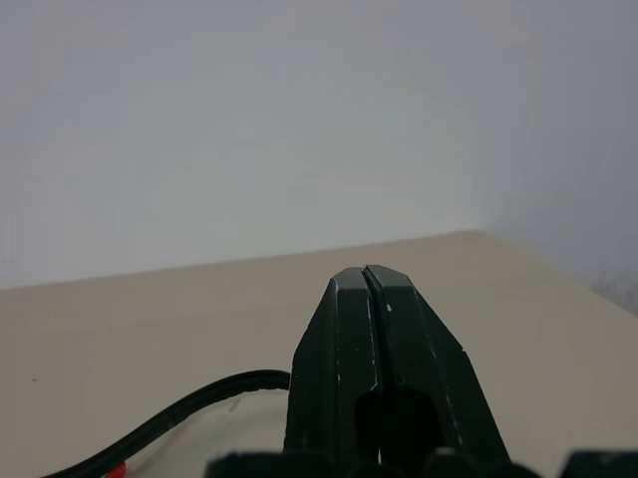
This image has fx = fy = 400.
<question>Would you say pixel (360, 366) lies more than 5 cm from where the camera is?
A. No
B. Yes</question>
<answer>B. Yes</answer>
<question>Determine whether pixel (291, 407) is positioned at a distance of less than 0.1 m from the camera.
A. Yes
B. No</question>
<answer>A. Yes</answer>
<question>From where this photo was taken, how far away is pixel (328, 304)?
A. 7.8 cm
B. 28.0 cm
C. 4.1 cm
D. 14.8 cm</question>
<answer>A. 7.8 cm</answer>
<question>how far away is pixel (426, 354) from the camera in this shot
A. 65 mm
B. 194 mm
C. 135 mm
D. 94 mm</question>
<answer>A. 65 mm</answer>
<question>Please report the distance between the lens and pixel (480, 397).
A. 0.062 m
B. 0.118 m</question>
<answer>A. 0.062 m</answer>
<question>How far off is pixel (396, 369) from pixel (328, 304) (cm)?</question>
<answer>2.0 cm</answer>
